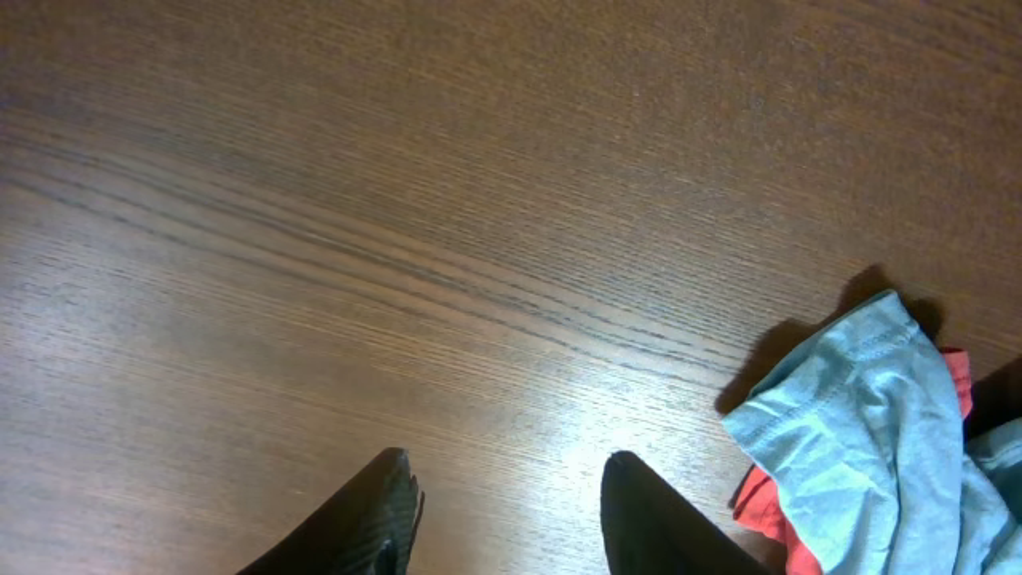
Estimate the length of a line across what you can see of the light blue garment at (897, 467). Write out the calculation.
Actual size ≈ 9.1 cm
Edges: (798, 535), (961, 424)
Size in the image = sqrt((961 - 798)^2 + (535 - 424)^2) = 197 px
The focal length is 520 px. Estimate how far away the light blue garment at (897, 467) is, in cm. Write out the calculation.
Distance from the camera = focal length * actual size / size in the image = 520 * 9.1 / 197 = 24.0 cm
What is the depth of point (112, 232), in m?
0.235
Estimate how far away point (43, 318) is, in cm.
25.2
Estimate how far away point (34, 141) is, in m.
0.220
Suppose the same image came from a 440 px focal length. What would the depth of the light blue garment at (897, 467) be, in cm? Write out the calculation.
Distance from the camera = focal length * actual size / size in the image = 440 * 9.1 / 197 = 20.3 cm
